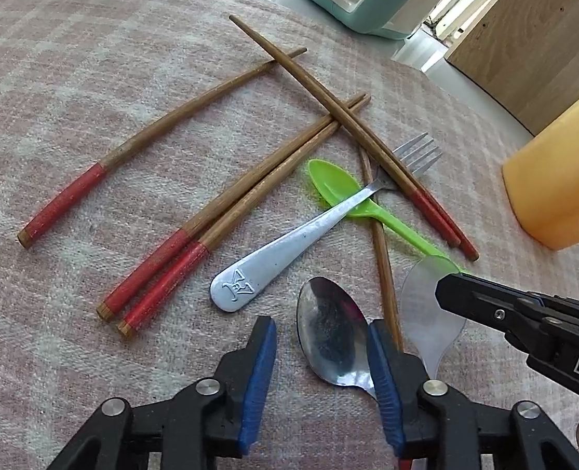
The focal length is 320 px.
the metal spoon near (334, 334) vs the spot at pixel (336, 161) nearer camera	The metal spoon near (334, 334).
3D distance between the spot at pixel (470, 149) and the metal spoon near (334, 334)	24 cm.
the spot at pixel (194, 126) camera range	15 cm.
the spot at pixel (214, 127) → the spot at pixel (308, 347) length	12 cm.
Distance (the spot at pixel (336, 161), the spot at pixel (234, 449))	16 cm.
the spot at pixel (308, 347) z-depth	12 cm.
